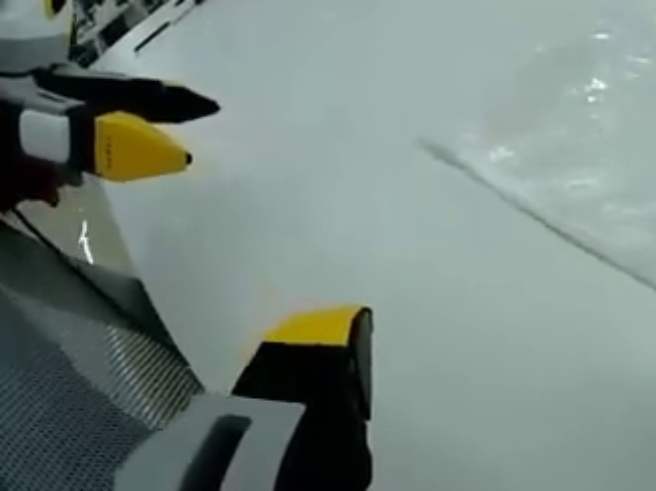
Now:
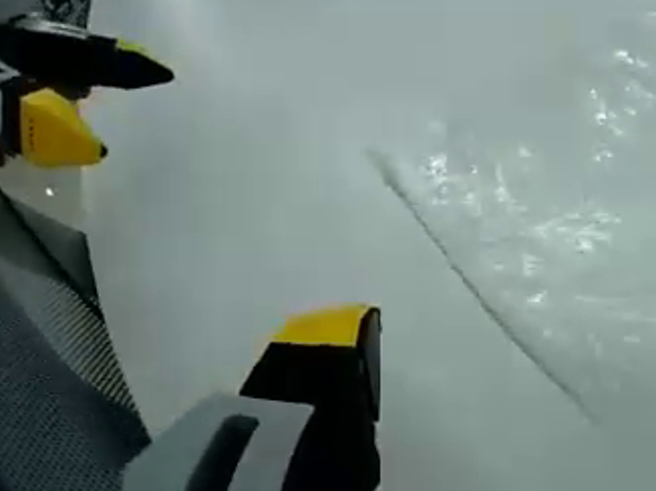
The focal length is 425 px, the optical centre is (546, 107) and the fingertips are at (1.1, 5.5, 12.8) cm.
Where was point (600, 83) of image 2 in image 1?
[591, 65]
